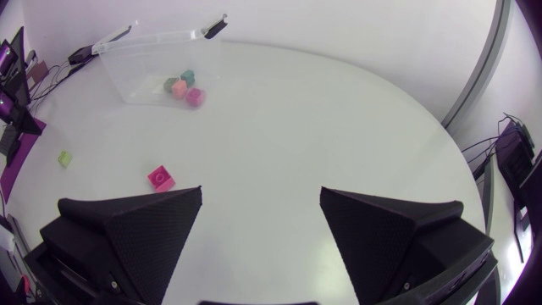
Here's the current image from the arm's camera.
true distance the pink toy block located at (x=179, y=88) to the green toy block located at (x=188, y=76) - 3.9 cm
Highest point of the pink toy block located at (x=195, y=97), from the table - 3.3 cm
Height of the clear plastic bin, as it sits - 17.9 cm
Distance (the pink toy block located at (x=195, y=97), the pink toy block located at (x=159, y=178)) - 19.0 cm
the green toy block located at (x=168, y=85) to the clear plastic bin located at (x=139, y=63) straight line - 7.8 cm
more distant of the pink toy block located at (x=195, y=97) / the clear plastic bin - the pink toy block
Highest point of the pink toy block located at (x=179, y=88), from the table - 6.4 cm
